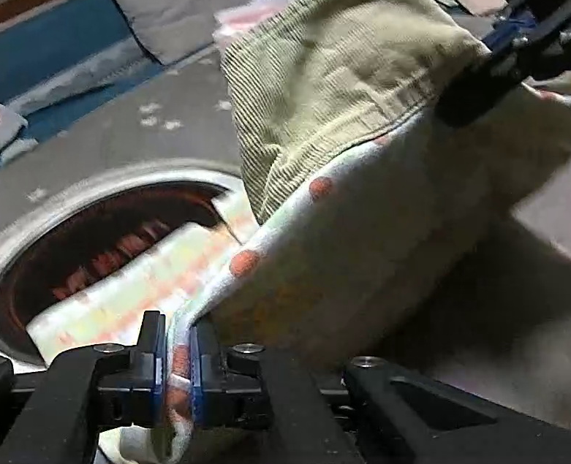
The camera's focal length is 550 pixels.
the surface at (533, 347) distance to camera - 0.266 meters
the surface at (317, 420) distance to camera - 0.080 meters
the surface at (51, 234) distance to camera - 0.475 meters
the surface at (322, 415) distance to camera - 0.082 meters
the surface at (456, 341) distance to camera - 0.283 meters
